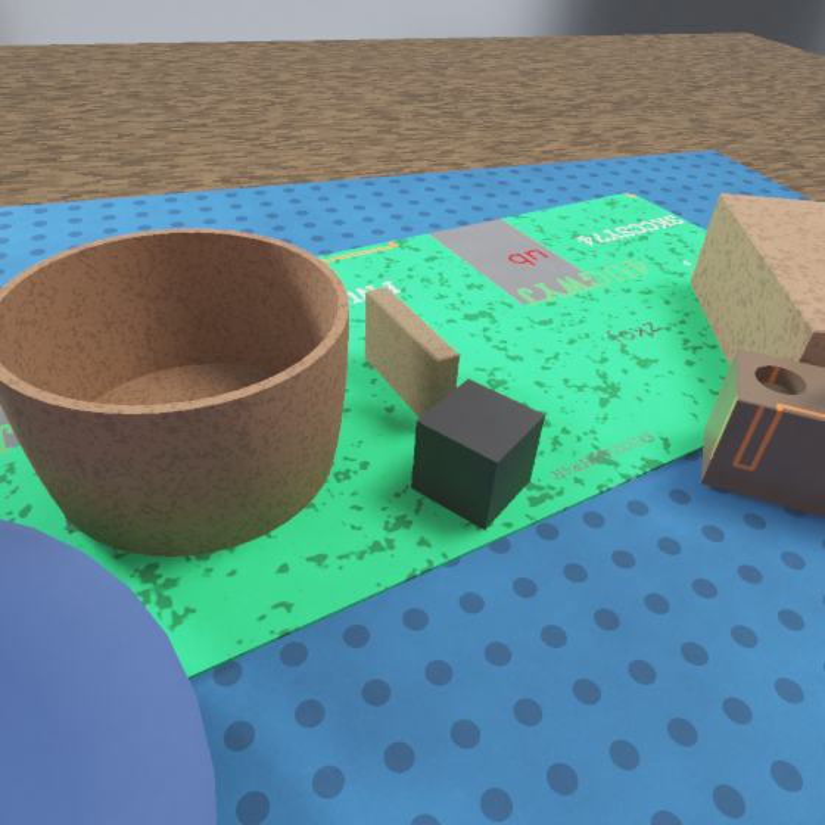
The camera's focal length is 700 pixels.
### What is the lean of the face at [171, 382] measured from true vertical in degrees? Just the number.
90

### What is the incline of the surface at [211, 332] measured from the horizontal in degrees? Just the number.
83

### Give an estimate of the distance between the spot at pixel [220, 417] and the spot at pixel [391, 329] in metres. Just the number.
0.116

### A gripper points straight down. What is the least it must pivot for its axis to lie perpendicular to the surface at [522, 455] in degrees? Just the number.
90

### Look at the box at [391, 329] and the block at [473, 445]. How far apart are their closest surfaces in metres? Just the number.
0.012

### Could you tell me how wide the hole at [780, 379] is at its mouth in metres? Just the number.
0.019

